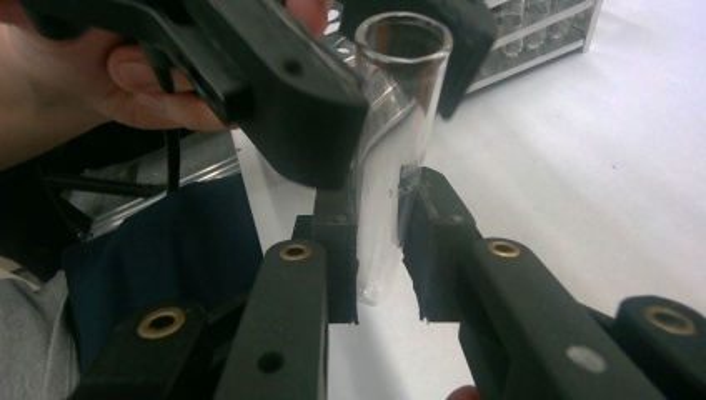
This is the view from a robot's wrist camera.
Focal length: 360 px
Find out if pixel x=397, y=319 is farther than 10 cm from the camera yes
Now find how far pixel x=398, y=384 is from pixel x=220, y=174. ~120.8 cm
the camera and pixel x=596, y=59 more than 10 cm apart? yes
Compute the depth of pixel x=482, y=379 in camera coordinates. ~7.2 cm
